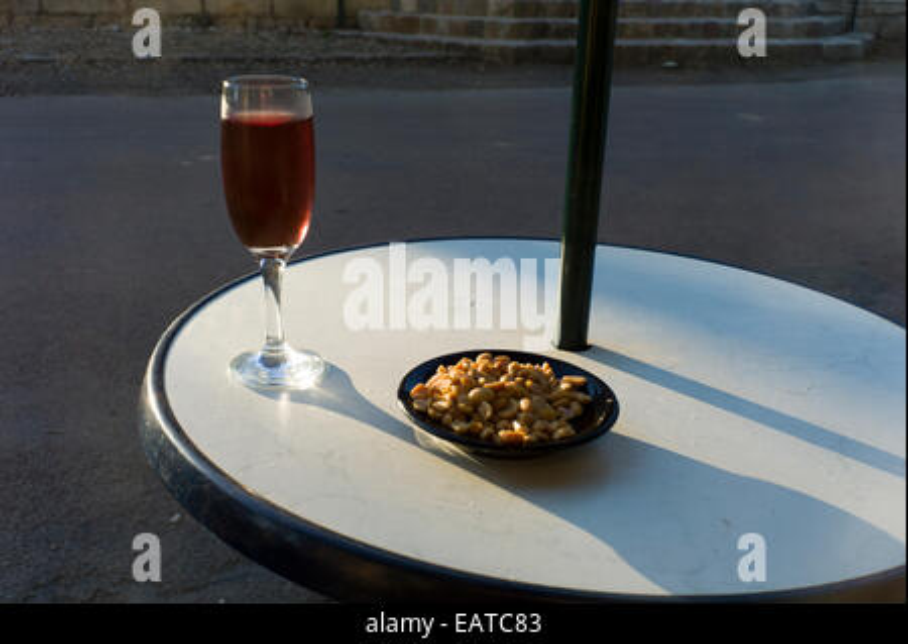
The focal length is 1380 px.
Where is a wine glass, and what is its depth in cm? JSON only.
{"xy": [269, 204], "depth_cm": 80.1}
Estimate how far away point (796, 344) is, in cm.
89.9
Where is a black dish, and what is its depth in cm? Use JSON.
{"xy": [473, 445], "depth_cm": 72.3}
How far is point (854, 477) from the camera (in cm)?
73.7
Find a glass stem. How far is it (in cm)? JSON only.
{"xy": [273, 309], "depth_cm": 82.7}
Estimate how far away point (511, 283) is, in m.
1.013
